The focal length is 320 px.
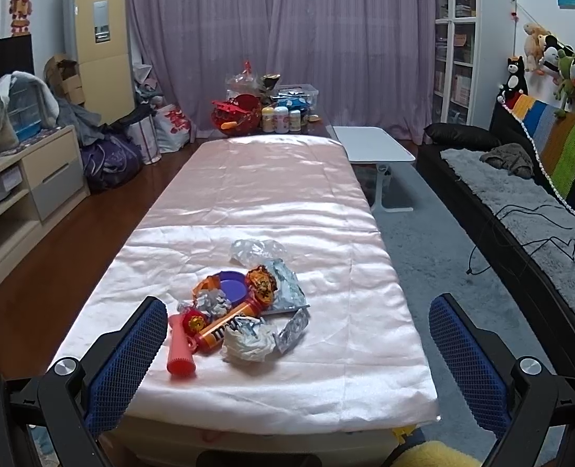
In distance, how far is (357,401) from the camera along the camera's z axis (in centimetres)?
33.7

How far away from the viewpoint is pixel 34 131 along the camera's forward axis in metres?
1.344

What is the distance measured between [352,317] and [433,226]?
1.073m

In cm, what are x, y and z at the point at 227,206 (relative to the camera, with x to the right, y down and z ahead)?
(-14.1, -6.2, 74.5)

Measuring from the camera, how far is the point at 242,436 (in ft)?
1.443

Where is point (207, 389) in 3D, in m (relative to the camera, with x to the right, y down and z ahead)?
(-0.098, 0.192, 0.356)

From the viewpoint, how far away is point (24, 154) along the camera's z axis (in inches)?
46.56

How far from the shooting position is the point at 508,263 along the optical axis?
94.5 cm

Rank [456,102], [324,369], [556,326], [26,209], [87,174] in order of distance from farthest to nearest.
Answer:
[456,102] > [87,174] > [26,209] > [556,326] > [324,369]

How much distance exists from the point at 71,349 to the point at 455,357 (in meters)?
0.503

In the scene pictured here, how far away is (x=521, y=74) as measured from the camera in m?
1.419

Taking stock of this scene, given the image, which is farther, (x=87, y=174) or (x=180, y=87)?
(x=180, y=87)

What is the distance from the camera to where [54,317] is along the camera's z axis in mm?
943

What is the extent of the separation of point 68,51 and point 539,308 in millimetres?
3095

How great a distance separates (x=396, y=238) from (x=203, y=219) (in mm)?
882

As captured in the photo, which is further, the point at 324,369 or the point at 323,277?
the point at 323,277

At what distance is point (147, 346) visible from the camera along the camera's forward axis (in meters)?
0.100

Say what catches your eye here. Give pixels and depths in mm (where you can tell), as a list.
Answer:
- orange-and-red foil wrapper (263, 282): 462 mm
- long desk (349, 232): 636 mm
- purple round lid (232, 285): 522 mm
- crumpled clear plastic bag (256, 251)
- crumpled white wrapper (251, 341): 374 mm
- red ribbed tube (182, 350): 379 mm
